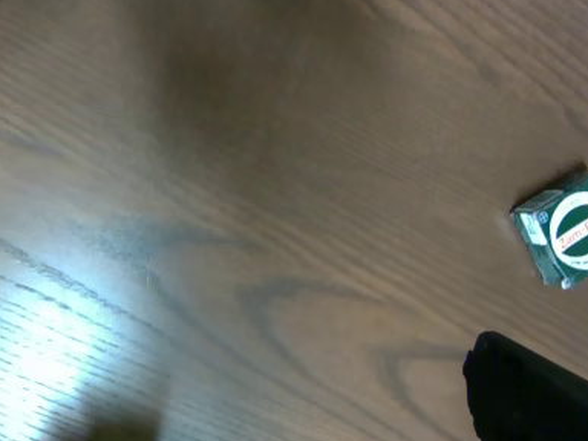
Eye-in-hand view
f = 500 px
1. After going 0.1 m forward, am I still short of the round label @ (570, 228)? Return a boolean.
True
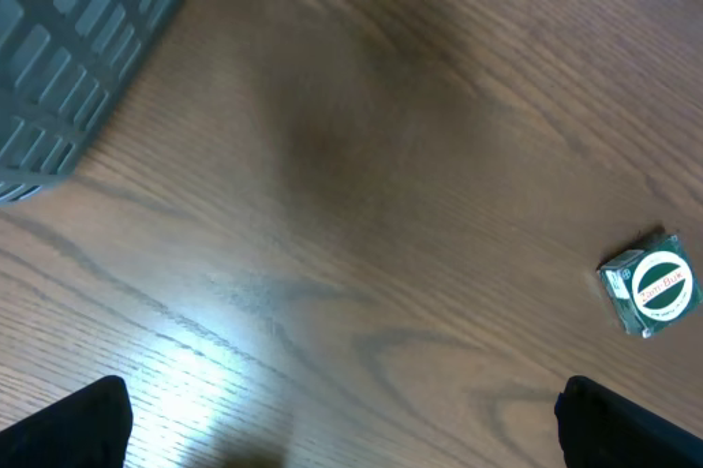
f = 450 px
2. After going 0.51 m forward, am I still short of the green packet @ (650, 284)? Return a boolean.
False
